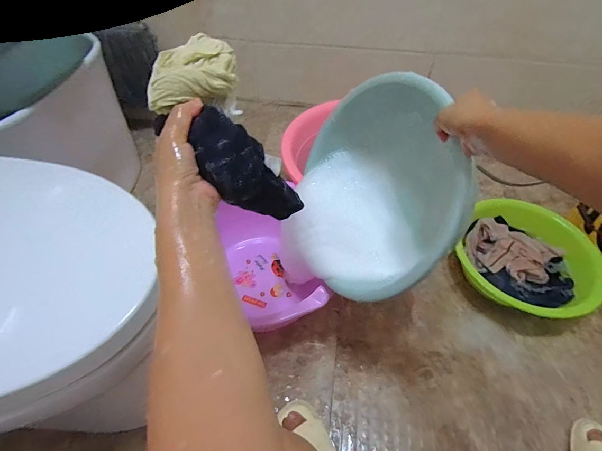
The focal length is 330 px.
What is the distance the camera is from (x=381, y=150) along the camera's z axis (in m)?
0.66

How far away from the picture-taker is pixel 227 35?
1.14m

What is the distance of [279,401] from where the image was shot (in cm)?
70.8

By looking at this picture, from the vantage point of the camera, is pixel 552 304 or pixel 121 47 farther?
pixel 121 47

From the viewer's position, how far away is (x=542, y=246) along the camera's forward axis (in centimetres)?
83.6

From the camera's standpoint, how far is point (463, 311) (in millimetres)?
814

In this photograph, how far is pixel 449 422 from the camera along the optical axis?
2.195ft

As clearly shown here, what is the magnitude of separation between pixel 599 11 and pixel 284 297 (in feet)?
4.00

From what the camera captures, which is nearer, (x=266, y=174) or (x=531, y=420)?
(x=266, y=174)

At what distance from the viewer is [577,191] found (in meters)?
0.29

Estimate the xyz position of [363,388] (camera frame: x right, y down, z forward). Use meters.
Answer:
(0.132, 0.349, 0.713)

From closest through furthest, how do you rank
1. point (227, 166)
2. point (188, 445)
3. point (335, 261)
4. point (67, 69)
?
point (188, 445) < point (227, 166) < point (335, 261) < point (67, 69)

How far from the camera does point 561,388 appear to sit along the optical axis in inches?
27.61

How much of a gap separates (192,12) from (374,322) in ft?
3.46

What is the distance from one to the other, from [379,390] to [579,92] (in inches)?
45.88

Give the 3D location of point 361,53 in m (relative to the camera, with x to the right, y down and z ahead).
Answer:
(0.210, -0.598, 1.162)

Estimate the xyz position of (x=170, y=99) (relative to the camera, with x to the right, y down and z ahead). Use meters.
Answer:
(-0.129, -0.125, 0.331)

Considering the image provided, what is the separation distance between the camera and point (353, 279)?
1.997 ft

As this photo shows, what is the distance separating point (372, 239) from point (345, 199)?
0.325 feet

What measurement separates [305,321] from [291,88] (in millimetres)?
897

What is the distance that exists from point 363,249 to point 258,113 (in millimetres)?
827

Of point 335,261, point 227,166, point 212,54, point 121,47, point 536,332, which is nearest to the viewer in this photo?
point 227,166

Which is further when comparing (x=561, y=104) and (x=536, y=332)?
(x=561, y=104)
